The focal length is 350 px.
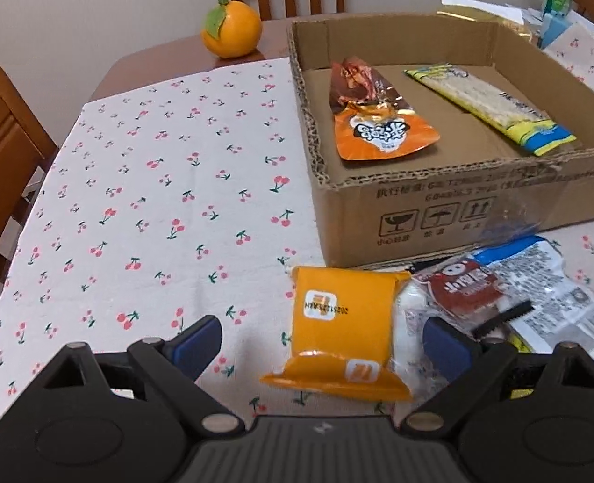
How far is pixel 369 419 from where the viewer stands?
0.197 feet

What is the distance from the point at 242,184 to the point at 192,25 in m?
1.08

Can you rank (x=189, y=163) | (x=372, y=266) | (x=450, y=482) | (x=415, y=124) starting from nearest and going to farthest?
1. (x=450, y=482)
2. (x=372, y=266)
3. (x=415, y=124)
4. (x=189, y=163)

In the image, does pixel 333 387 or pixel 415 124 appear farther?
pixel 415 124

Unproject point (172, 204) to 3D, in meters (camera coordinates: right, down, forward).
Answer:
(-0.099, -0.029, 0.264)

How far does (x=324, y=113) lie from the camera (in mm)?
285

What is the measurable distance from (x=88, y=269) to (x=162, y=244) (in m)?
0.07

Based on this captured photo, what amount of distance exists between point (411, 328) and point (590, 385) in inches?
4.82

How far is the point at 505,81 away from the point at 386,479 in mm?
419

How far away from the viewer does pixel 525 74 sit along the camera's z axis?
0.931ft

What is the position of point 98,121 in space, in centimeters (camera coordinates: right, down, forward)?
(-25.2, -14.8, 36.7)

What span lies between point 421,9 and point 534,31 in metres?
0.72

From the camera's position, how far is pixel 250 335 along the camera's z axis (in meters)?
0.20

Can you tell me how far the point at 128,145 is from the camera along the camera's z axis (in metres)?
0.32

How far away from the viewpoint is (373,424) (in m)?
0.06

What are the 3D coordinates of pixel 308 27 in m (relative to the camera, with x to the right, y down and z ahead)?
(0.008, -0.215, 0.303)

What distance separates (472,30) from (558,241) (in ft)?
0.87

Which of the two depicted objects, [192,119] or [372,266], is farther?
[192,119]

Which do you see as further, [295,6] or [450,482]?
[295,6]

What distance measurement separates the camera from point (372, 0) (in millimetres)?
1002

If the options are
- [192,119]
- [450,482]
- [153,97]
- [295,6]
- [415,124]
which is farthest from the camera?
[295,6]

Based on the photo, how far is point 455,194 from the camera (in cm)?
16.1

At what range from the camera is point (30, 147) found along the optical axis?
0.35 m
